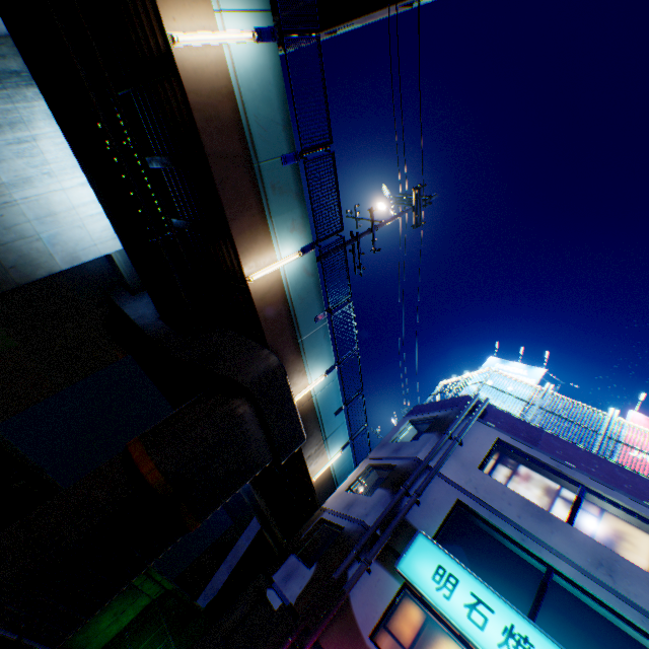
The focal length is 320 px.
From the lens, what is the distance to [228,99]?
7172 millimetres

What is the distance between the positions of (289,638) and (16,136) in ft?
57.6

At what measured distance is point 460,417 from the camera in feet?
41.7

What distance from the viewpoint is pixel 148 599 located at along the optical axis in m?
24.9

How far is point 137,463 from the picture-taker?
26.8 feet

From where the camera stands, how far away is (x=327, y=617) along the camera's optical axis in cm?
845

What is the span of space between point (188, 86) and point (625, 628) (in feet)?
53.2

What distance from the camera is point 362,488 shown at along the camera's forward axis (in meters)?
13.9

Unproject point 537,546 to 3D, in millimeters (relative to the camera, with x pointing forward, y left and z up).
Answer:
(9273, -6100, -6332)

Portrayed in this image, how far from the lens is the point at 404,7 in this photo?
663 inches

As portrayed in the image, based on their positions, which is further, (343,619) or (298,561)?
(298,561)

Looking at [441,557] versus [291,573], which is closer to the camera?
[441,557]

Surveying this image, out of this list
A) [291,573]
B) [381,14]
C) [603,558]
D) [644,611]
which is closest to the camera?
[644,611]

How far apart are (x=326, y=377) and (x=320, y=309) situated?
9.99 feet

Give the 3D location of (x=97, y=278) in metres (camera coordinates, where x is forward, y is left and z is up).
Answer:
(15.93, 11.13, 2.27)

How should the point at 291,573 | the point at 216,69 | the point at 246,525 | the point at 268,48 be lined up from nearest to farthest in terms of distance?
the point at 216,69
the point at 268,48
the point at 291,573
the point at 246,525

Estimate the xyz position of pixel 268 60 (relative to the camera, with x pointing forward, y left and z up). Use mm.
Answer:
(7453, 1293, 6067)

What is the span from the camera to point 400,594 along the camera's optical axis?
368 inches

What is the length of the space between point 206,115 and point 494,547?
14.1 metres

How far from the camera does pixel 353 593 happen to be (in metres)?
9.04

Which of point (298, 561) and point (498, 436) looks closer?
point (298, 561)

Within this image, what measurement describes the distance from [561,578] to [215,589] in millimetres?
36002

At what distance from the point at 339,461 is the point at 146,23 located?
54.2 ft
